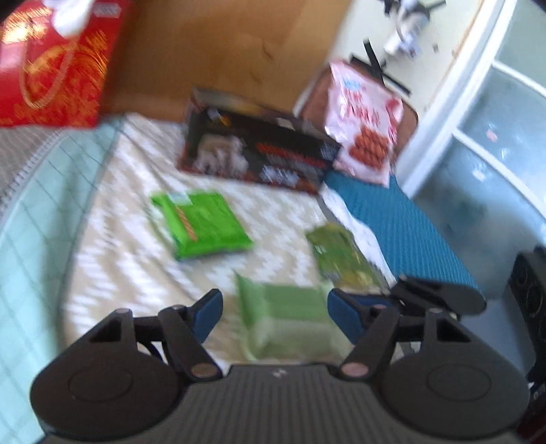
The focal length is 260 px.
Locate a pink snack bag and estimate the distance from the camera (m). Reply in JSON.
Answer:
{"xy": [365, 119], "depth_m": 0.441}

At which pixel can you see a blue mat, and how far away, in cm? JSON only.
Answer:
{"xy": [403, 235], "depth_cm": 38.6}

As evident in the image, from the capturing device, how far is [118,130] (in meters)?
0.275

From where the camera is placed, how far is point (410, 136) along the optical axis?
0.642 meters

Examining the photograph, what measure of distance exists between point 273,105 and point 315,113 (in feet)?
0.301

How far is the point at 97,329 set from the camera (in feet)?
0.231

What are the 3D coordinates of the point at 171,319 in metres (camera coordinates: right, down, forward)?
(-0.041, 0.032, 0.086)

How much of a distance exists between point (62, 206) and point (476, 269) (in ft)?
2.555

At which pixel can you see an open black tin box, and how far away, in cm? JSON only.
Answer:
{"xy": [260, 150], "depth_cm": 28.0}

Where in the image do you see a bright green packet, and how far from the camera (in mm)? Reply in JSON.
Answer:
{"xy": [202, 223], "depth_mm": 188}

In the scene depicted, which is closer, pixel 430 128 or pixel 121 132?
pixel 121 132

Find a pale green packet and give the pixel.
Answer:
[290, 318]

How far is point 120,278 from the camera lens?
0.457ft

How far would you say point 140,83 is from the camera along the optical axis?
1.080 ft

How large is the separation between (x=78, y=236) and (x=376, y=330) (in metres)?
0.193

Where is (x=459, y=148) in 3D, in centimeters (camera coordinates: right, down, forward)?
(49.8, -24.0, 54.1)

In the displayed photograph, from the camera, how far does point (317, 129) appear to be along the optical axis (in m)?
0.376

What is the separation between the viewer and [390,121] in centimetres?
48.7

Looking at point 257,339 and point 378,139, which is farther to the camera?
point 378,139

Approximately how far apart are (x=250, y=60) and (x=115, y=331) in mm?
459

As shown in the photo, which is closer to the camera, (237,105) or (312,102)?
(237,105)

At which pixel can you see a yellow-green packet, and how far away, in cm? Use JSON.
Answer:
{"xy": [342, 260], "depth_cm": 24.7}

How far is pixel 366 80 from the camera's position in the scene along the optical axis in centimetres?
42.9
